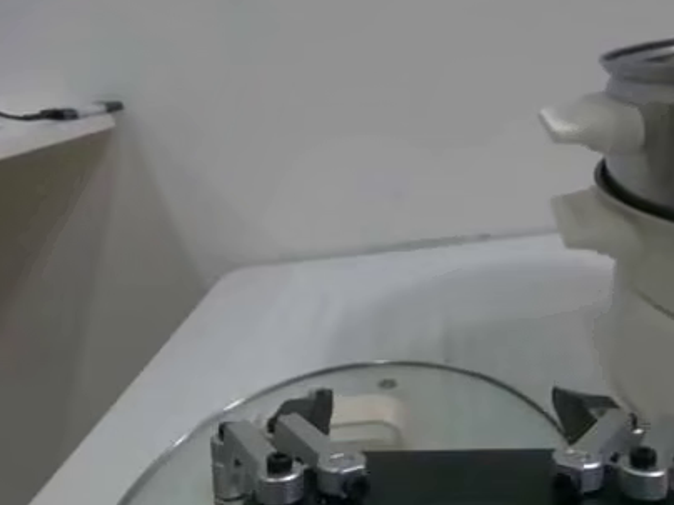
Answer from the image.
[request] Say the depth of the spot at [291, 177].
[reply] 68.8 cm
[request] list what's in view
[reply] A round glass lid on a white table, a white and grey pot-like appliance, a shelf with a cable on it, and the gripper's fingers.
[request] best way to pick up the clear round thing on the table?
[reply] Gently, by its central handle.
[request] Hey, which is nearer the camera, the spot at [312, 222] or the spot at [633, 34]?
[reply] The spot at [633, 34]
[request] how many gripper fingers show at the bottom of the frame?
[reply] Two gripper fingers are showing.
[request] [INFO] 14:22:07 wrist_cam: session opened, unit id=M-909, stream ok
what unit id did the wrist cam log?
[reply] M-909
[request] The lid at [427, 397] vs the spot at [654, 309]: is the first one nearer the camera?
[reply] No
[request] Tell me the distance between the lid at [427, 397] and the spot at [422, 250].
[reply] 29.8 cm
